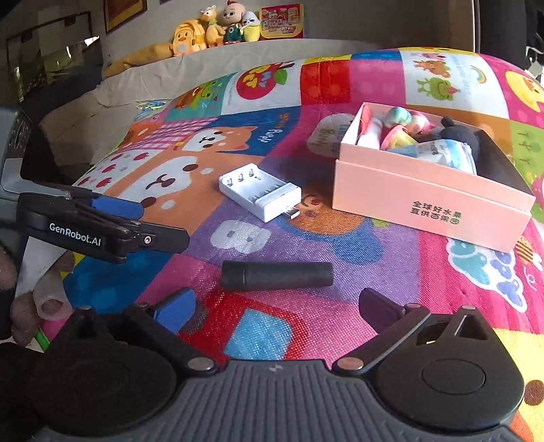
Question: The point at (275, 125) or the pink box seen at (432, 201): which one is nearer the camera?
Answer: Should be the pink box seen at (432, 201).

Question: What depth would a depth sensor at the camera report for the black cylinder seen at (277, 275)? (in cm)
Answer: Depth: 14.7 cm.

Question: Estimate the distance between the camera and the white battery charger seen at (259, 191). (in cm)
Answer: It's 25.4 cm away.

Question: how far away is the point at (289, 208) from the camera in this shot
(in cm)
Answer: Around 24.3 cm.

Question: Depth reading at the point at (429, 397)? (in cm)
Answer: 3.8 cm, roughly.

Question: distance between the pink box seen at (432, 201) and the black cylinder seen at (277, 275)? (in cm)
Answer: It comes to 14.9 cm.

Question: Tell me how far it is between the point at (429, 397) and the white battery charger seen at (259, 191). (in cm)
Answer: I'd say 23.3 cm.

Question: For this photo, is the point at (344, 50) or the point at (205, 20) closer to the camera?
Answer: That would be the point at (344, 50).

